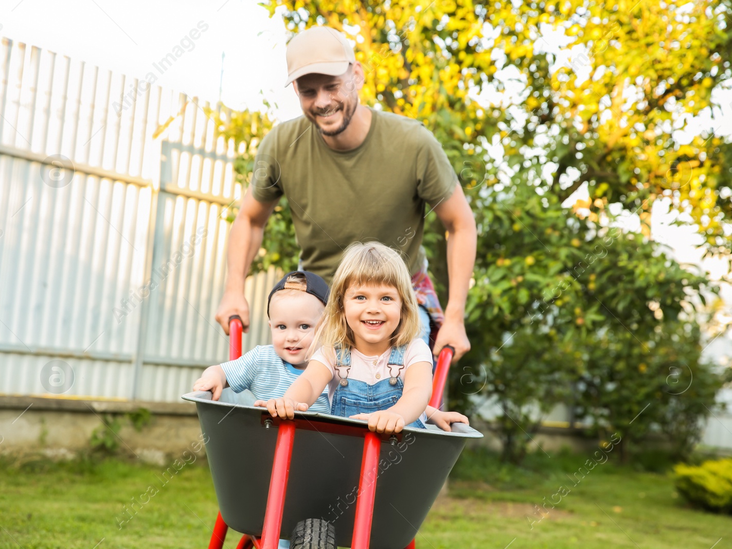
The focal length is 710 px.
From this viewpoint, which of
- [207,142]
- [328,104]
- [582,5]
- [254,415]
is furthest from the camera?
[207,142]

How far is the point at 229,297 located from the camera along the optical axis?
2.17 meters

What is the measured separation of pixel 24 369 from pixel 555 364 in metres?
4.47

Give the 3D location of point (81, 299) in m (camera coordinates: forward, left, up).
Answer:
(4.35, 1.75, -0.15)

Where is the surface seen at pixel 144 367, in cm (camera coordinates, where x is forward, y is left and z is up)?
(469, 147, -61)

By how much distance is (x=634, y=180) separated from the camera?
4269 mm

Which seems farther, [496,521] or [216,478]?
[496,521]

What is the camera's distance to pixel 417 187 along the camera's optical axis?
7.29ft

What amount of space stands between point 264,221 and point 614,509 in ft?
12.4

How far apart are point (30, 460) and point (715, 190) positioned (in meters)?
4.28

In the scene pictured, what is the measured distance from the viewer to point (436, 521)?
3947mm

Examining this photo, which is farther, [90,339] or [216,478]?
[90,339]

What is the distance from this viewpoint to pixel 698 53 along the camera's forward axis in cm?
397

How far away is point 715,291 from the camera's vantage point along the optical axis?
3.74 meters

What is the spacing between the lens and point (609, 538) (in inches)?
155

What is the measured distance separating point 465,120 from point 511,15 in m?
0.61

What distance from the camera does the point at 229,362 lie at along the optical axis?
1.92 meters

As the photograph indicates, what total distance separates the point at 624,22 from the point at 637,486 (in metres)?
4.07

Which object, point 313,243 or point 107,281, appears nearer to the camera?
point 313,243

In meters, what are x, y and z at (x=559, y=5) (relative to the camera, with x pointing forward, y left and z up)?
(3.99, -1.09, 1.51)

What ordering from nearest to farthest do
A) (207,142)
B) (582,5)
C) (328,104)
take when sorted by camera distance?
(328,104)
(582,5)
(207,142)

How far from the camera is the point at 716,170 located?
422cm

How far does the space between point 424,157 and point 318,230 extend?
1.34 ft
